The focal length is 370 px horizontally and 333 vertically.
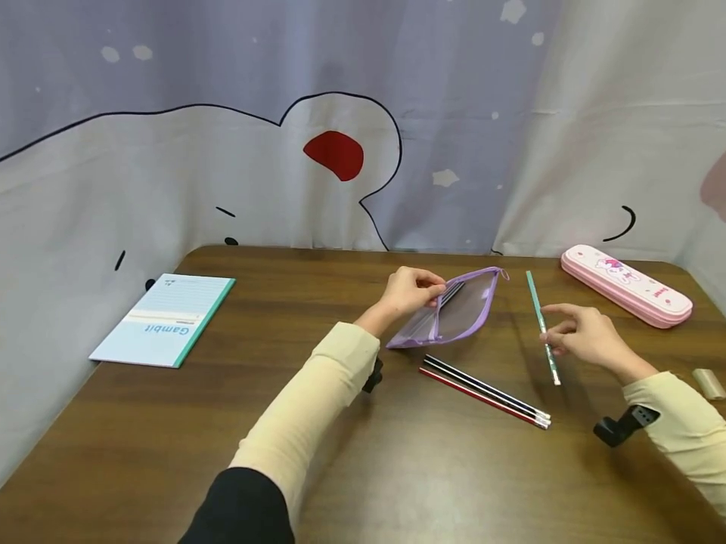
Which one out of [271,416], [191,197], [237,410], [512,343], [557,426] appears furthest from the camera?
[191,197]

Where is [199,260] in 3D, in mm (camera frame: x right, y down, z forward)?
(-339, -26, 795)

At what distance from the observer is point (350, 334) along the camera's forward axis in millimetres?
417

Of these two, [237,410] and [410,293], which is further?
[237,410]

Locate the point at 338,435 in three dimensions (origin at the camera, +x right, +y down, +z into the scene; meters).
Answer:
(-0.032, 0.237, 0.488)

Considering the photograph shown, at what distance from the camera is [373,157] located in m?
0.645

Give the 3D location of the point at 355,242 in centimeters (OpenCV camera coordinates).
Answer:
(-1.5, -7.0, 79.2)

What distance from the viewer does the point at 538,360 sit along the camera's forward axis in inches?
21.75

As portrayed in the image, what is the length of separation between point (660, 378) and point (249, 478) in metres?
0.401

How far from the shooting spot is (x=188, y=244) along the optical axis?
0.804 metres

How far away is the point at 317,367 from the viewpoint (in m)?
0.387

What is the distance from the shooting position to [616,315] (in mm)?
607

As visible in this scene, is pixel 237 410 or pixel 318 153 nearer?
pixel 237 410

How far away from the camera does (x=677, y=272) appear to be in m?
0.799

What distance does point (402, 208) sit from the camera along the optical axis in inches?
28.14

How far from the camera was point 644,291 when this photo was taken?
0.596 metres

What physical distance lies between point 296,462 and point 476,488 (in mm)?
235

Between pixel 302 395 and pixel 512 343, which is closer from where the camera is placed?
pixel 302 395

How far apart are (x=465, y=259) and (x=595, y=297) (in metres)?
0.250

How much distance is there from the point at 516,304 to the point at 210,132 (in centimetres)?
62.4

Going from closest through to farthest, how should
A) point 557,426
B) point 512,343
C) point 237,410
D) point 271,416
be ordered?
point 271,416, point 557,426, point 237,410, point 512,343

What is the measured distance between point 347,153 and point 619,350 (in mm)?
509

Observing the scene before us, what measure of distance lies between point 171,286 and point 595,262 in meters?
0.799
